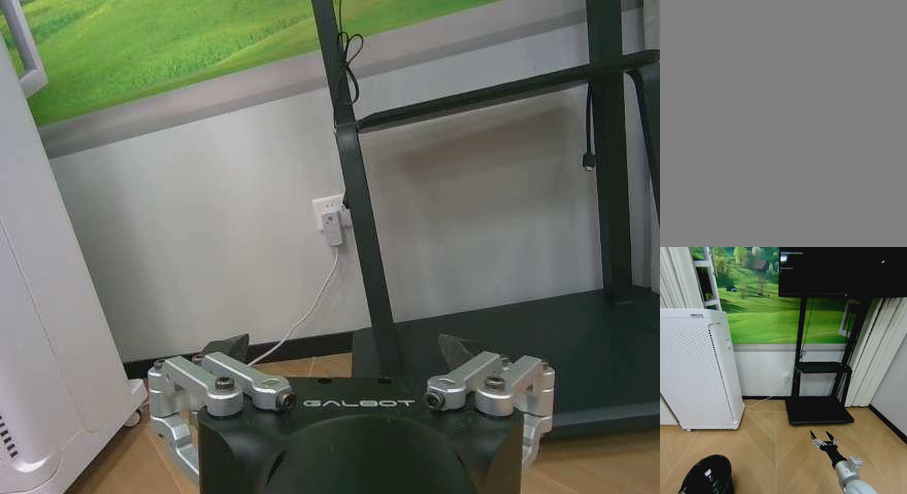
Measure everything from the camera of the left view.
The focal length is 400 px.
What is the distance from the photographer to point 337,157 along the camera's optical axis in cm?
98.3

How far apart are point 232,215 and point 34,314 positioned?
48.7 centimetres

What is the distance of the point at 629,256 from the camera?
854mm

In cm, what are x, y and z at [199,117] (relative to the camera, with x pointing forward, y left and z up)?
(100.3, 31.5, 33.6)

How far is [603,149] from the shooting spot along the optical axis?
810mm

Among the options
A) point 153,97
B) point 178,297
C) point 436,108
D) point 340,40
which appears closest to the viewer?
point 436,108

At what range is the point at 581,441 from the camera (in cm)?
67.7

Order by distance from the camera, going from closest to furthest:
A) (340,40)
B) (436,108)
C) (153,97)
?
(436,108), (340,40), (153,97)

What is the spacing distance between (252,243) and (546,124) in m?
0.766

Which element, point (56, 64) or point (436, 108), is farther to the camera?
point (56, 64)

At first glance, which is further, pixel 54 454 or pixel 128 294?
pixel 128 294

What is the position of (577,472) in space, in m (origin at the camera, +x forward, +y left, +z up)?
(0.626, -0.394, -0.344)

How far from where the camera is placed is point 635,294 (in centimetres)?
90.2

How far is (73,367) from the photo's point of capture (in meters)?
0.795

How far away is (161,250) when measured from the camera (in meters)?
1.115

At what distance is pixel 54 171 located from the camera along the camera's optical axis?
108.9cm

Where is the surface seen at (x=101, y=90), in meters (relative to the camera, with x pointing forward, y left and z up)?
(1.016, 0.570, 0.411)

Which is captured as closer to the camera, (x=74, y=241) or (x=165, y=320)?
(x=74, y=241)

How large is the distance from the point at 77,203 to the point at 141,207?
193 mm

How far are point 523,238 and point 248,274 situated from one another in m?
0.712

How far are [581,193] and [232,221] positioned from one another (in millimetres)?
860

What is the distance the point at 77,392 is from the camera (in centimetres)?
79.3

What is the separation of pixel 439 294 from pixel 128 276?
86.8cm
